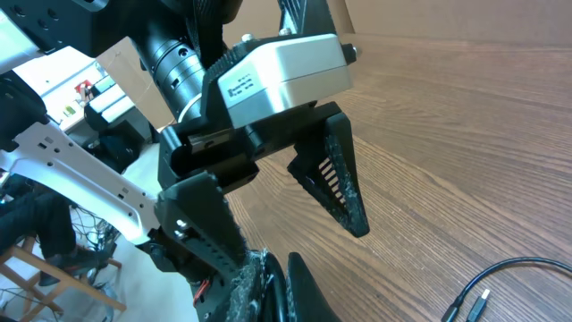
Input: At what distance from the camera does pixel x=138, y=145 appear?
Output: 131.0 inches
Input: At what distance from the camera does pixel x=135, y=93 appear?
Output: 33.6 inches
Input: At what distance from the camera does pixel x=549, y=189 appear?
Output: 14.7 inches
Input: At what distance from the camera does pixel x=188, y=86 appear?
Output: 6.9 inches
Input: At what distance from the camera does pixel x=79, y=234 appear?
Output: 85.8 inches
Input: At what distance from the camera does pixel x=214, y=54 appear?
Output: 7.3 inches
